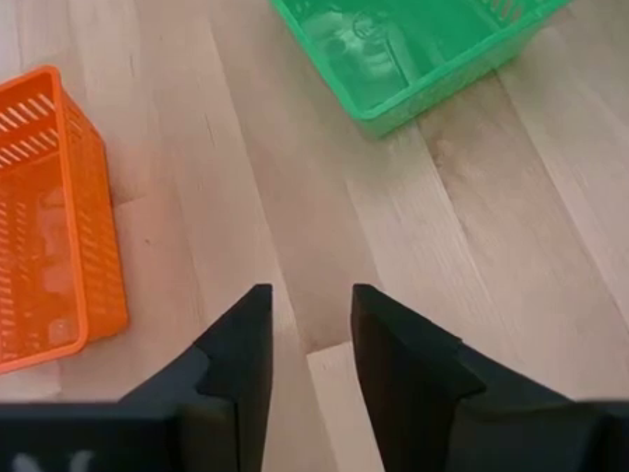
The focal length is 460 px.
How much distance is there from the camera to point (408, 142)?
0.244m

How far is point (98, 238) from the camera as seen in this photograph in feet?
0.763

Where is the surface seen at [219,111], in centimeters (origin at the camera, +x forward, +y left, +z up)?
(26.7, 5.8, 7.5)

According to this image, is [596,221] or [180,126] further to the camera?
[180,126]

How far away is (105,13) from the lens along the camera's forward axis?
0.985ft

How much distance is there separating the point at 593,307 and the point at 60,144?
263 millimetres

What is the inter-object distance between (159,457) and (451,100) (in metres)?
0.244

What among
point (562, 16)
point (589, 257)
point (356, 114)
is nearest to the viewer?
point (356, 114)

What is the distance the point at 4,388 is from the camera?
25.0cm

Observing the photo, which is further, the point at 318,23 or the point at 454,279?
the point at 318,23

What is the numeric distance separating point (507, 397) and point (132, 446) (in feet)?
0.154

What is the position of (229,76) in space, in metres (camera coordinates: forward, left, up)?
(0.272, 0.053, 0.097)

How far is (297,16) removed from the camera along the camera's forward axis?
0.273 metres

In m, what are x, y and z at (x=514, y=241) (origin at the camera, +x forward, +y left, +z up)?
(0.224, -0.095, -0.003)

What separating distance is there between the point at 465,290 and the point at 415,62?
0.416ft

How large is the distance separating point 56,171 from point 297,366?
19.5cm

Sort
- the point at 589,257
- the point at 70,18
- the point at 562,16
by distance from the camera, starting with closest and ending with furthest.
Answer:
1. the point at 589,257
2. the point at 562,16
3. the point at 70,18

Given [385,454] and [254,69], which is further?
[254,69]

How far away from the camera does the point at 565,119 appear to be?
9.22 inches

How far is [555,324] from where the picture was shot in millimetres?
213

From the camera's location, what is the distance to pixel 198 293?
243mm

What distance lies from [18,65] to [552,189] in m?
0.348

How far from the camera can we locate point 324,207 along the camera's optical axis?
243 mm
